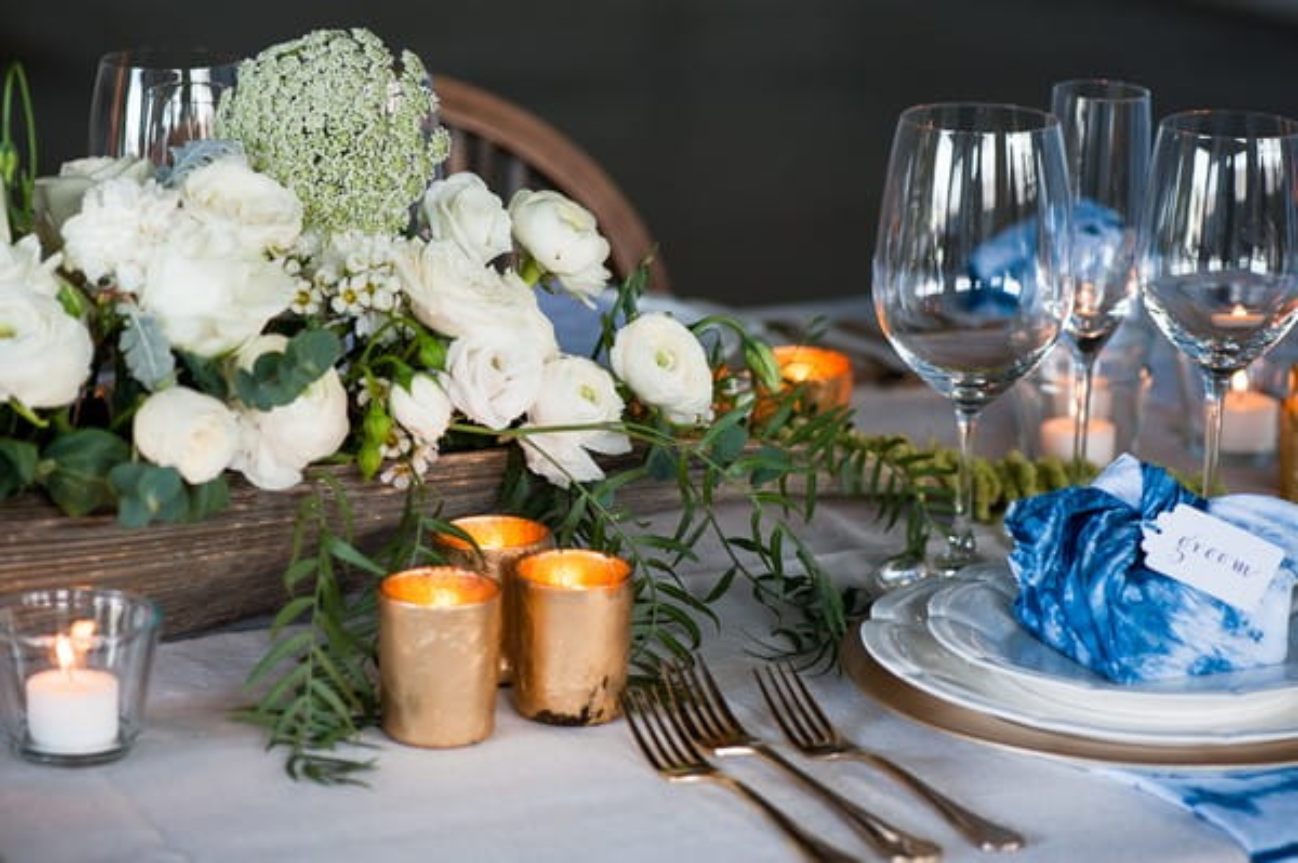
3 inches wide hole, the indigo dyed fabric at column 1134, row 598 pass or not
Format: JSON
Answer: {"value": false}
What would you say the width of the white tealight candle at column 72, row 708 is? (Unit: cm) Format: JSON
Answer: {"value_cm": 3.7}
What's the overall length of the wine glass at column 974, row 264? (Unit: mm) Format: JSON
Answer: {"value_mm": 218}
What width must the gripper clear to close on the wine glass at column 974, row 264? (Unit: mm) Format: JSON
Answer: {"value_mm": 89}
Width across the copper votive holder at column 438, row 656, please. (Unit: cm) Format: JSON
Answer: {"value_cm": 5.0}
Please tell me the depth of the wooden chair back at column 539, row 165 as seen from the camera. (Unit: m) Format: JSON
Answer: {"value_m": 2.513}
